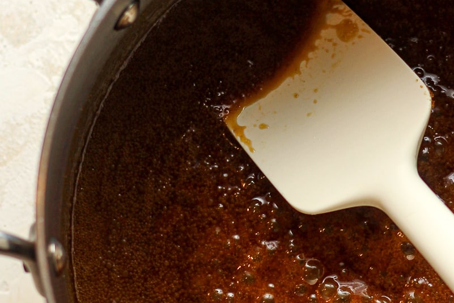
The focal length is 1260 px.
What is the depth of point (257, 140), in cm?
44.2
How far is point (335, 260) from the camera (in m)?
0.45
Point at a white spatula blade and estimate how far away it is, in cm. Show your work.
Position in the image: (335, 113)
Edges: (292, 205), (375, 35)
Span in pixels = √((375 - 292)² + (205 - 35)²) = 189 px
Real span ≈ 6.6 cm
Distance = focal length × real span / span in pixels = 1260 × 6.6 / 189 = 44.0 cm
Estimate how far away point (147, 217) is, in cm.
44.2
